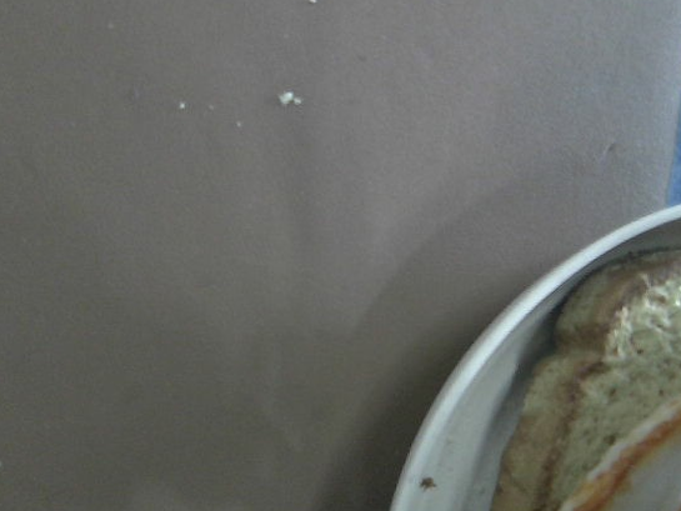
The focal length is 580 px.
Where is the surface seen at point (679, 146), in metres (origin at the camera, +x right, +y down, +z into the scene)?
(0.103, -0.033, 0.175)

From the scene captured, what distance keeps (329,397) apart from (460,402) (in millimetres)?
35

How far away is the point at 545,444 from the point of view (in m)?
0.14

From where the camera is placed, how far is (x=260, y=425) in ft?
0.50

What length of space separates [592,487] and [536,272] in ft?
0.20

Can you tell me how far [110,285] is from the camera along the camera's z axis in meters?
0.14

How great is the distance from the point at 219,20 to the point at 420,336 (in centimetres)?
9.5

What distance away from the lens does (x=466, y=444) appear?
0.516 feet

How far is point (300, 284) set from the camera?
0.15 m

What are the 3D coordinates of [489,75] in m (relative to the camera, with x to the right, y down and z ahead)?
(0.040, -0.049, 0.157)

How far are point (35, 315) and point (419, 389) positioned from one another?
0.10 m

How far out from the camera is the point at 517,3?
0.16 meters

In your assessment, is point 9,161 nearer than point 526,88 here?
Yes

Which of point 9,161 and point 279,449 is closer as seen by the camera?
point 9,161

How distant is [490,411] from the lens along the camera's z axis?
0.16m

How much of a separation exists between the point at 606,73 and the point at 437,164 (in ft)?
0.19

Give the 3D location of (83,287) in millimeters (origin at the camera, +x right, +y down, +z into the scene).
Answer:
(-60, 8, 138)

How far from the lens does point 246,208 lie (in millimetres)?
145

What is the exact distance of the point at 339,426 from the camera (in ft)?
0.52

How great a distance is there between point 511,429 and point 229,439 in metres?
0.08
